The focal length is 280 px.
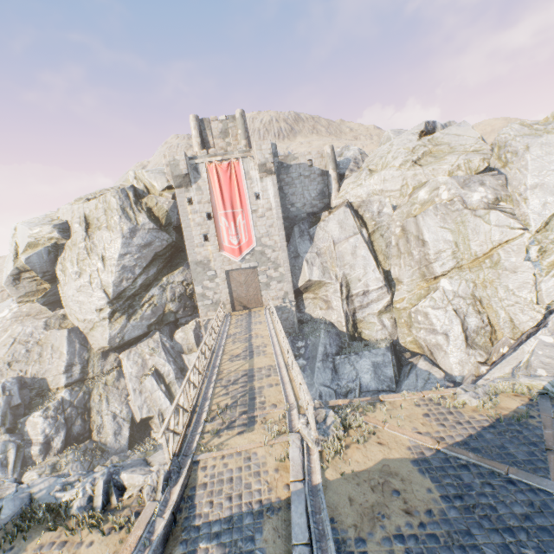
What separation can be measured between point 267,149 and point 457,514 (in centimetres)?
2502

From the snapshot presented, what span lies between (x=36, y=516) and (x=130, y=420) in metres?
18.0

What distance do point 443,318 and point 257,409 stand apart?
1521cm

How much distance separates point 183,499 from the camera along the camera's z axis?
7203 mm

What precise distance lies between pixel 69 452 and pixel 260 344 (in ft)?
55.1

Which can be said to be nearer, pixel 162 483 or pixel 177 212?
pixel 162 483

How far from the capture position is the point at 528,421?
25.6 ft

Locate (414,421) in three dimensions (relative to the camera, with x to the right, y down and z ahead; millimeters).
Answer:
(4202, 4415, 8484)

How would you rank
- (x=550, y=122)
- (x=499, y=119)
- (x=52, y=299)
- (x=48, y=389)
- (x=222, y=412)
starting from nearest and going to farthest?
1. (x=222, y=412)
2. (x=550, y=122)
3. (x=48, y=389)
4. (x=52, y=299)
5. (x=499, y=119)

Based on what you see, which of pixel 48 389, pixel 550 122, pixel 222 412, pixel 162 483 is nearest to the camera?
pixel 162 483

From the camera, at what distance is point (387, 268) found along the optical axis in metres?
24.4

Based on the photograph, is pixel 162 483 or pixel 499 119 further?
pixel 499 119

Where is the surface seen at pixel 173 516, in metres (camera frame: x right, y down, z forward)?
(-2.50, 5.80, 6.71)

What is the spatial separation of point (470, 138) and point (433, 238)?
1097 centimetres

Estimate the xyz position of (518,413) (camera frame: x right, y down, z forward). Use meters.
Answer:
(6.78, 3.82, 7.77)

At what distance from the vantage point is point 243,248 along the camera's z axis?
25.5 meters

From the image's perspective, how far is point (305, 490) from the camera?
21.8ft

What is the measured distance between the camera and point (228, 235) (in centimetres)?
2502

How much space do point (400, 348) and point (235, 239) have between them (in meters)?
16.7

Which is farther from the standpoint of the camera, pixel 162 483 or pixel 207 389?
pixel 207 389

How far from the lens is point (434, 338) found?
765 inches

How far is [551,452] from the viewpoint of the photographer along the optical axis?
6.70m

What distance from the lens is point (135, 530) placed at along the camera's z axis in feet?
20.4
